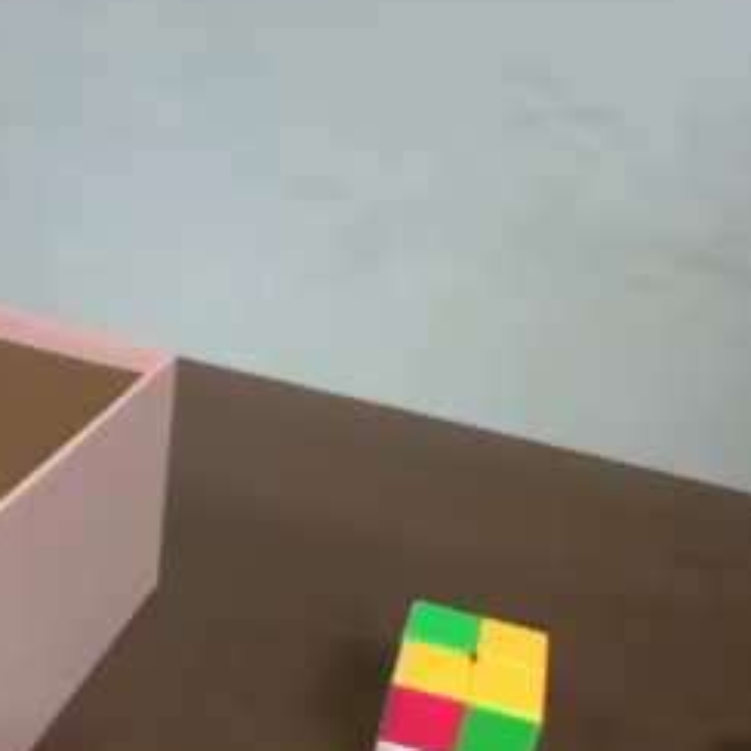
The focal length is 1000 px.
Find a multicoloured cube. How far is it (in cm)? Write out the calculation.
Location: (466, 697)
Edge pixels: (387, 696), (537, 733)
Apparent size = sqrt((537 - 387)^2 + (733 - 696)^2) = 154 px
True size ≈ 4.9 cm
Depth = focal length * true size / apparent size = 1000 * 4.9 / 154 = 31.8 cm
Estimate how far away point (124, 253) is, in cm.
60.3
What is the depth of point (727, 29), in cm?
51.4
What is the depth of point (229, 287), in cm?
60.6
